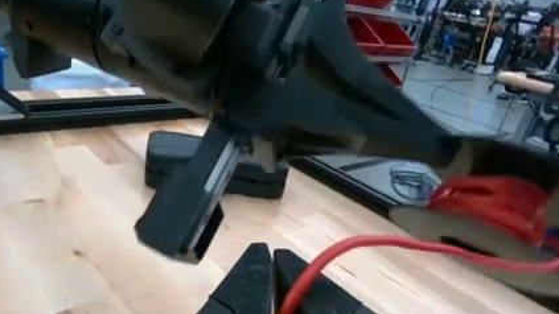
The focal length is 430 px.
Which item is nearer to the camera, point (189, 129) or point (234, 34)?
point (234, 34)

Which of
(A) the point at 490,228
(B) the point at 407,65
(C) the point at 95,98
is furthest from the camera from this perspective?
(B) the point at 407,65

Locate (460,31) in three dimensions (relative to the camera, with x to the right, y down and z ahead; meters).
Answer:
(2.080, -1.456, 5.354)

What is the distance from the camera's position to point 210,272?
340 millimetres

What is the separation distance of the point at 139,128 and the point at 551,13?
5.31 metres

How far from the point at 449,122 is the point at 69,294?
151.65 inches

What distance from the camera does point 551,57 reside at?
4796 mm

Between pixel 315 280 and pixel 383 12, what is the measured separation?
3425 mm

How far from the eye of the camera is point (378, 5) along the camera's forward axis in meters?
3.15

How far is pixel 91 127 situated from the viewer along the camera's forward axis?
573mm

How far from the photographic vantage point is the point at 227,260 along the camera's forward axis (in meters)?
0.36

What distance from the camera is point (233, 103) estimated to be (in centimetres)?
17.7

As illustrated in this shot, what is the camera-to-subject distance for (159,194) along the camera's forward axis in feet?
0.52

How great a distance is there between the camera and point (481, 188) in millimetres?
167

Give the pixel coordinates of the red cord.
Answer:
(364, 242)

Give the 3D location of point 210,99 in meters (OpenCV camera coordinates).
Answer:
(-0.029, -0.024, 0.179)

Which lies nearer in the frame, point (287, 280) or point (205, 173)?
point (287, 280)

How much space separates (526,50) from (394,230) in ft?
17.40
